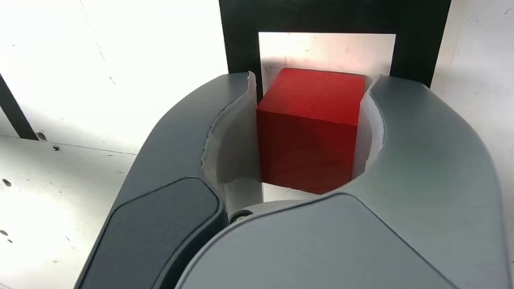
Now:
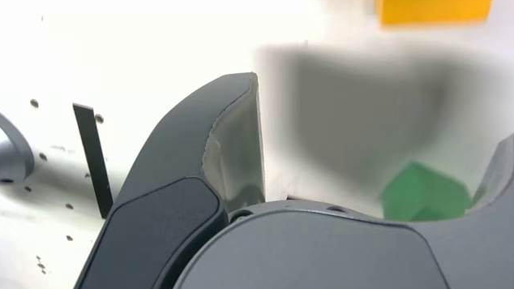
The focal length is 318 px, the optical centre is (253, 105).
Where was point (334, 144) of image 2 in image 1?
out of view
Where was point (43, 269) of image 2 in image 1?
[8, 237]
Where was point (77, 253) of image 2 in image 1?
[24, 204]
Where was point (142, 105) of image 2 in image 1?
out of view
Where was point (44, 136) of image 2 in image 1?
out of view
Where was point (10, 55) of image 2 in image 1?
out of view
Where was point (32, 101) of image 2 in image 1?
out of view
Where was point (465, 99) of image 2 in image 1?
out of view
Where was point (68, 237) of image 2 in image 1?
[5, 181]
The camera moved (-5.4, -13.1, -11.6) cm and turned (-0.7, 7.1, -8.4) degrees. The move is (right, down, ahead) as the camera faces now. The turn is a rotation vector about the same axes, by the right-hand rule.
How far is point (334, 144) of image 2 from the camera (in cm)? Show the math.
In image 1: out of view, so can't triangulate
Depth ~ 22.3 cm
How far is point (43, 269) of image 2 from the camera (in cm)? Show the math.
In image 1: (8, 237)
Lens distortion: small
Without the rotation = (8, 237) rotated by (0.7, -7.1, 8.4) degrees = (-80, 203)
Parallax in x = -80 - 43 = -123 px
Pixels from centre = -80 - 253 = -333 px
Depth = (focal length * move right - pixels from centre * move ahead) / parallax = (318 * (-5.4) - (-333) * (-11.6)) / (-123) = (-1717.2 - 3862.8) / (-123) = -5580 / (-123) = 45.4 cm
